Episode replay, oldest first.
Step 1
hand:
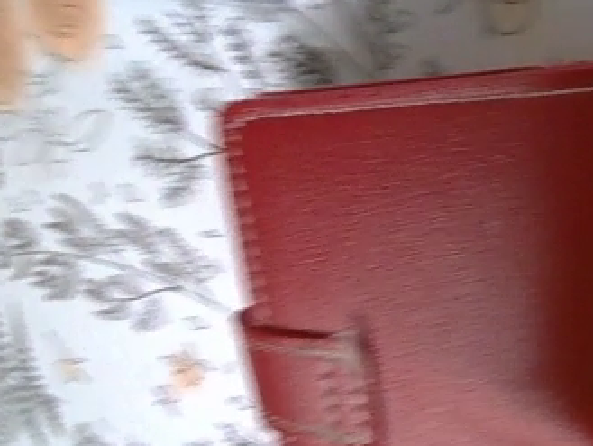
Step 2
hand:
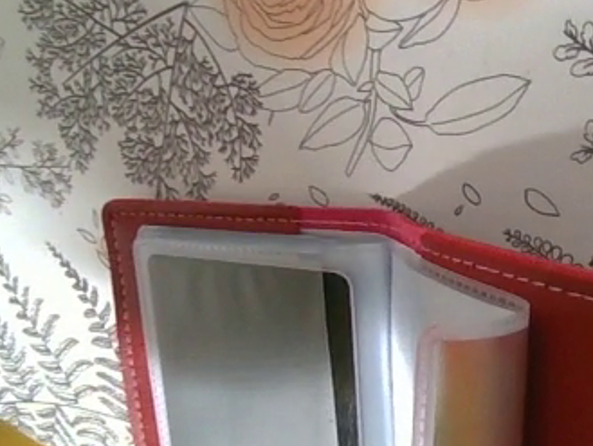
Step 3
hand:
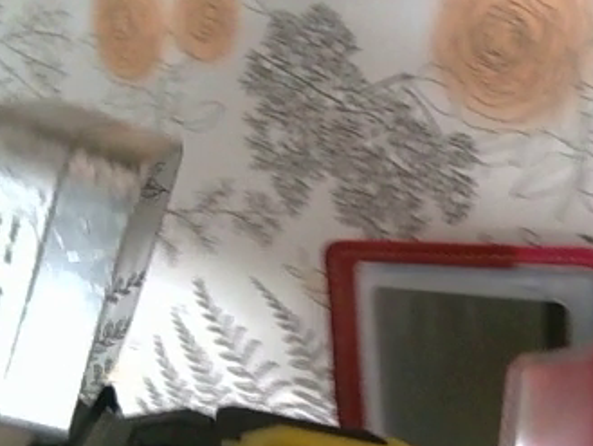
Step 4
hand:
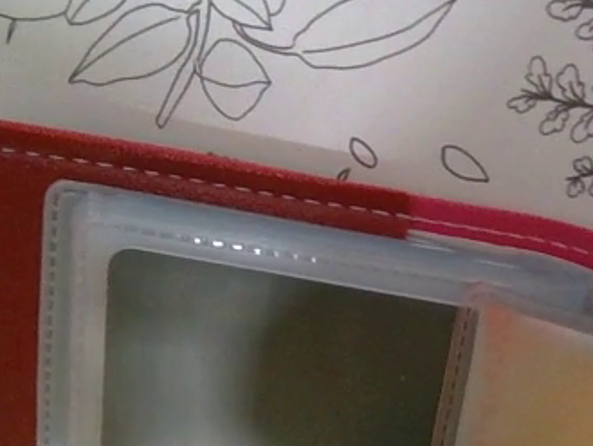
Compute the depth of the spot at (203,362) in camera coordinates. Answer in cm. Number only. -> 9.2
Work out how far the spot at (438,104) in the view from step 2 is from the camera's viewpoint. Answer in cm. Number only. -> 12.6
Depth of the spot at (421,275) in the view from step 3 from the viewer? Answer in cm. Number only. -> 17.4
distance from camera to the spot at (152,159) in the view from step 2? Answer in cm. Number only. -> 17.7
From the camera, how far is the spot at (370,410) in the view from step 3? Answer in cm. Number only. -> 19.0
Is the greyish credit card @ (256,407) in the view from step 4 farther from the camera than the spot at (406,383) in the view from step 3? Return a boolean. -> False
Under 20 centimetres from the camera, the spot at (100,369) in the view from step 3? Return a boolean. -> True
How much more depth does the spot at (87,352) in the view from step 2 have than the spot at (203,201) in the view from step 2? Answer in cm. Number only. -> 4.2
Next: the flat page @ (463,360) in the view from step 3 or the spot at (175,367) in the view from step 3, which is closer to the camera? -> flat page @ (463,360) in the view from step 3
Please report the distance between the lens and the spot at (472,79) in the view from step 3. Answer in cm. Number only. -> 16.9
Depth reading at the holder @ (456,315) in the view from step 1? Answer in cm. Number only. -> 10.6
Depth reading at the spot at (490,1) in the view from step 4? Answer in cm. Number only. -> 8.5
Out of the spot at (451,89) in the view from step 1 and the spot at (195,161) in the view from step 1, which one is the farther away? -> spot at (195,161) in the view from step 1
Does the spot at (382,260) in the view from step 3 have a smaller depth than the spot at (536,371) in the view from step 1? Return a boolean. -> False
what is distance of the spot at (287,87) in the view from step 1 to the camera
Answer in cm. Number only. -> 14.5
